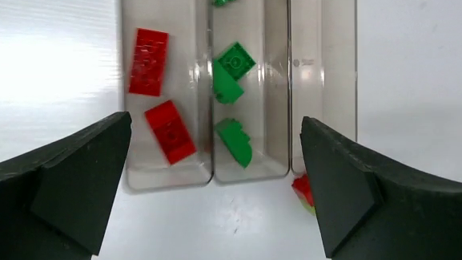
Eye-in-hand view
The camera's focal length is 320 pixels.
Q1. For the red lego @ <163, 118> to switch to the other side of the gripper, must it move left or right in the camera's view?
Options: right | left
A1. right

Q2. Which direction, left or right, would the green brick @ <235, 59> need to go to end up on the other side of the red lego @ <163, 118> as seen by the camera?
Options: right | left
A2. left

